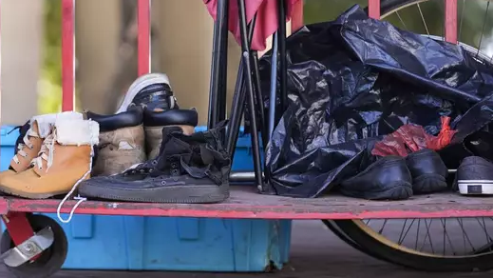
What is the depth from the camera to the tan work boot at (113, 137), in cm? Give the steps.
Edge pixels: (114, 113), (119, 172)
Actual span parallel to the image plane ≈ 18.7 cm
Apparent span = sqrt((119 - 114)^2 + (172 - 113)^2) = 59 px
Focal length ≈ 2040 px
Distance from the camera = focal length * actual span / apparent span = 2040 * 18.7 / 59 = 646.6 cm
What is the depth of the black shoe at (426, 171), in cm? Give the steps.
Edge pixels: (426, 149), (426, 193)
Actual span parallel to the image plane ≈ 13.3 cm
Apparent span = 193 - 149 = 44 px
Distance from the camera = focal length * actual span / apparent span = 2040 * 13.3 / 44 = 616.6 cm
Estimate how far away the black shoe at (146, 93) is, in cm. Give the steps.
Edge pixels: (116, 110), (177, 106)
Actual span parallel to the image plane ≈ 20.5 cm
Apparent span = sqrt((177 - 116)^2 + (110 - 106)^2) = 61 px
Distance from the camera = focal length * actual span / apparent span = 2040 * 20.5 / 61 = 685.6 cm
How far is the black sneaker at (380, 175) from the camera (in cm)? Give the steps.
Edge pixels: (339, 186), (412, 186)
Actual span parallel to the image plane ≈ 21.1 cm
Apparent span = 412 - 339 = 73 px
Distance from the camera = focal length * actual span / apparent span = 2040 * 21.1 / 73 = 589.6 cm
